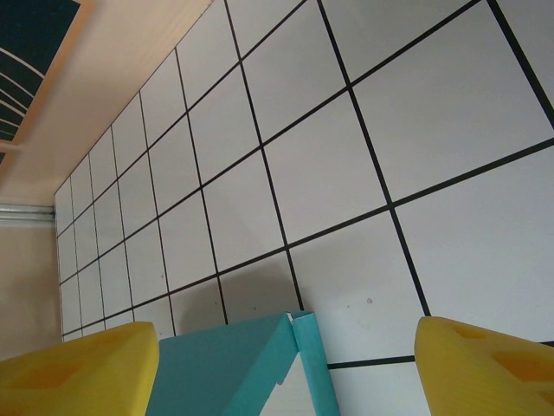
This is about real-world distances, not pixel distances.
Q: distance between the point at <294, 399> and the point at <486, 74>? Around 27.5 centimeters, point to point.
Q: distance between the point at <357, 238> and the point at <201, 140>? Around 22.4 centimeters, point to point.
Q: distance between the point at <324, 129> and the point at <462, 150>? Around 10.7 centimeters, point to point.
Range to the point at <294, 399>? Maybe 28.4 centimeters.
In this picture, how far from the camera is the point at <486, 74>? Approximately 20.3 centimeters.
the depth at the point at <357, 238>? Maybe 25.5 centimeters.
